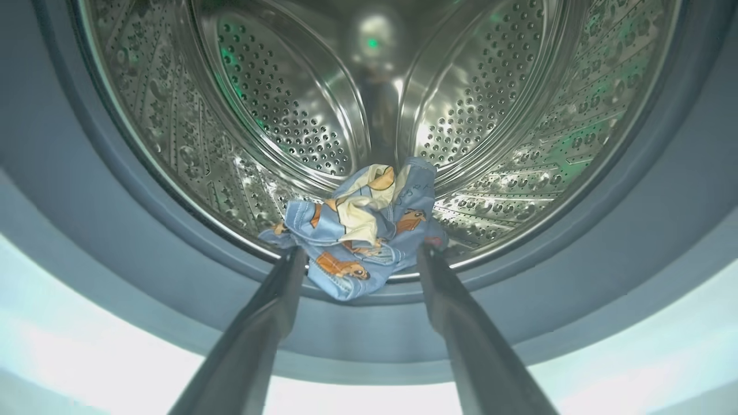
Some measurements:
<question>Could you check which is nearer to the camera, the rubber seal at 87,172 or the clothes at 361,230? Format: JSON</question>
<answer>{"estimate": "rubber seal"}</answer>
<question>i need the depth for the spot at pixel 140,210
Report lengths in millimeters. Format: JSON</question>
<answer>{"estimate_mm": 154}</answer>
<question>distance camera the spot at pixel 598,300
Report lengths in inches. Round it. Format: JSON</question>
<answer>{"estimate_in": 6}</answer>
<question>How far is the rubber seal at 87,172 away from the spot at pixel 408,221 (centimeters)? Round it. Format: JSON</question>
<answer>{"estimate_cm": 25}</answer>
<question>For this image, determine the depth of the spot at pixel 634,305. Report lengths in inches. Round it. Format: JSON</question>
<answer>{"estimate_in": 5}</answer>
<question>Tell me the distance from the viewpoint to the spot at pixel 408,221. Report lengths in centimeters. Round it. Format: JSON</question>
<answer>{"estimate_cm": 30}</answer>
